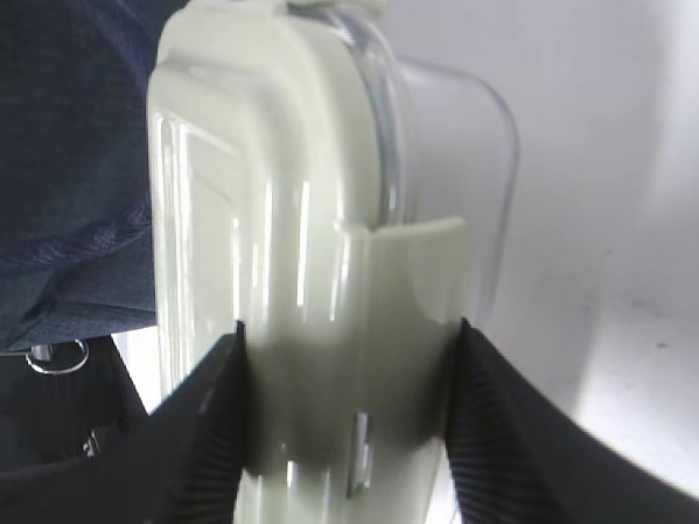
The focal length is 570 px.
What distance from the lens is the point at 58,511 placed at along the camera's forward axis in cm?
6.3

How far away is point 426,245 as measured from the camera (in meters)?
0.09

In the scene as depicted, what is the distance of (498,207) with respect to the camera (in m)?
0.16

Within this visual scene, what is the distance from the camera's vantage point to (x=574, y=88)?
138 millimetres

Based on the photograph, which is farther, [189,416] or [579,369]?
[579,369]

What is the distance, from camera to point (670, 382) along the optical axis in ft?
0.41

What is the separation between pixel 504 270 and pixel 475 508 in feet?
0.26

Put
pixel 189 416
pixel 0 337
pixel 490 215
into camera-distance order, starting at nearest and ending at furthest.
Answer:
pixel 189 416 → pixel 490 215 → pixel 0 337

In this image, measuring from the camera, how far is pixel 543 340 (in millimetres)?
152

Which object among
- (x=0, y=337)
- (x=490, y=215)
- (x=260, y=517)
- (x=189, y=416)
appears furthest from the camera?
(x=0, y=337)

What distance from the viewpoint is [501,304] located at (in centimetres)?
16.4

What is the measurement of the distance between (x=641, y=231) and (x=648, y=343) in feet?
0.08

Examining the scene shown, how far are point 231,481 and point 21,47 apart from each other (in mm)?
190

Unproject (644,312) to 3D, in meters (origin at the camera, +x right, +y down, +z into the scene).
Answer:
(0.065, 0.011, 0.127)

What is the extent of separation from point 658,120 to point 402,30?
9.8 centimetres

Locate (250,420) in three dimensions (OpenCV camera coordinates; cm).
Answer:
(-1.8, 2.9, 10.7)

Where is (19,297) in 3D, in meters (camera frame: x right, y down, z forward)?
(-0.139, 0.015, 0.245)

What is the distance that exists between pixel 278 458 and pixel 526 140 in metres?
0.10

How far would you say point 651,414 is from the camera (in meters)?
0.13

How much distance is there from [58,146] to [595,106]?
0.657 feet

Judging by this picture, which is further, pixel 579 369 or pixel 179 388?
pixel 579 369

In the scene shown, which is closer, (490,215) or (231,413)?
(231,413)

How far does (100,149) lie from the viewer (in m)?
0.24
